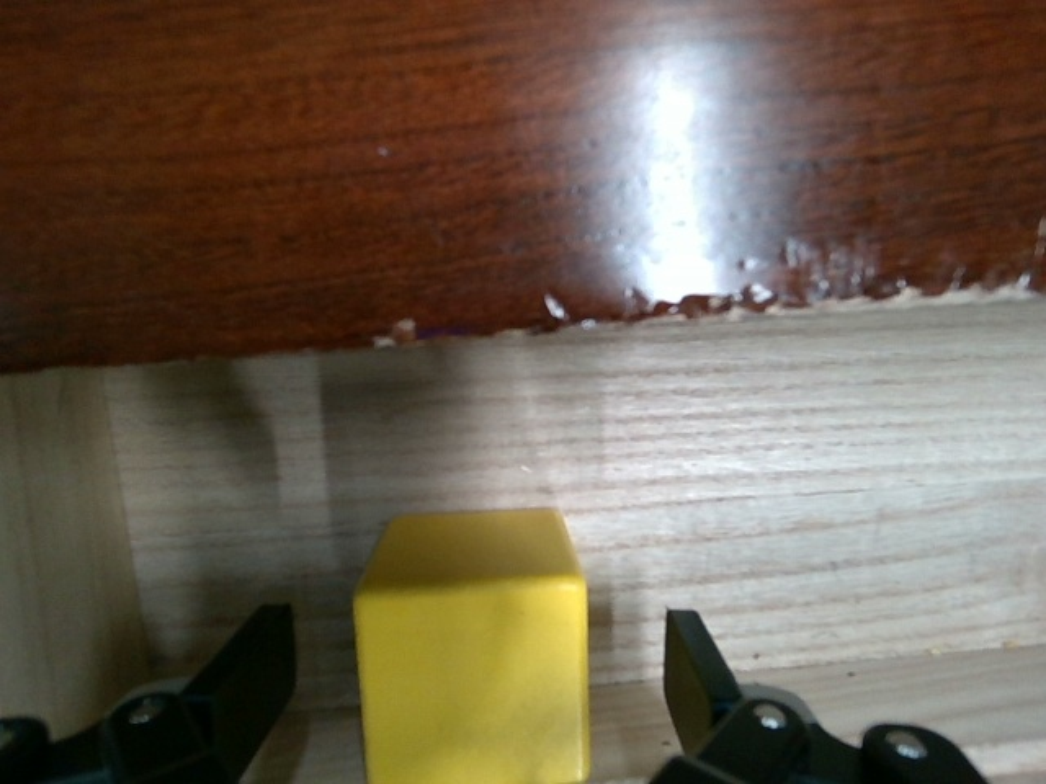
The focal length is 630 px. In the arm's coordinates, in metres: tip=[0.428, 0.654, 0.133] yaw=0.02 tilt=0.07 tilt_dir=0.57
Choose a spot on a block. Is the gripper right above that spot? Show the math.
Block: at (476, 645)
Going straight down, the gripper lands at: (485, 624)
Offset right in the picture: about -0.002 m
Offset up in the picture: about 0.010 m, ignoring height (the point only appears below the landing spot because of the viewpoint)
Picture right, in the arm's axes = (cos(yaw), sin(yaw)) = (cos(0.02), sin(0.02)) = (1.000, 0.020)
Picture up, in the arm's axes = (-sin(yaw), cos(yaw)) = (-0.020, 1.000)
Move = offset right * picture right + offset up * picture up = -0.002 * (1.000, 0.020) + 0.010 * (-0.020, 1.000) = (-0.002, 0.010) m
Target = tip + move = (0.428, 0.654) + (-0.002, 0.010) = (0.426, 0.664) m
Distance to move = sqrt((-0.002)^2 + 0.010^2) = 0.010 m
Lined up (within 0.02 m)? 0.010 < 0.02, so yes
